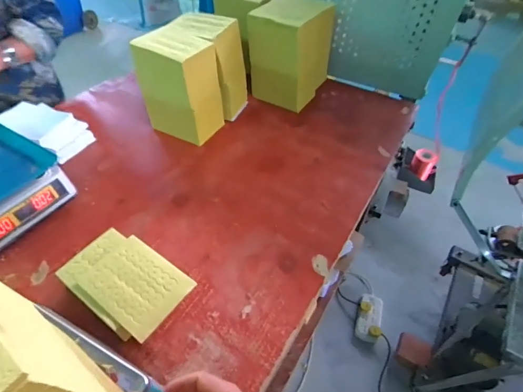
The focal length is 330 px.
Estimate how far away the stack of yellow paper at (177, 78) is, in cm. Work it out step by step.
Edge pixels: (178, 29), (178, 138)
True size ≈ 27.3 cm
Size in pixels = 138 − 29 = 109 px
Depth = focal length × true size / size in pixels = 330 × 27.3 / 109 = 82.7 cm
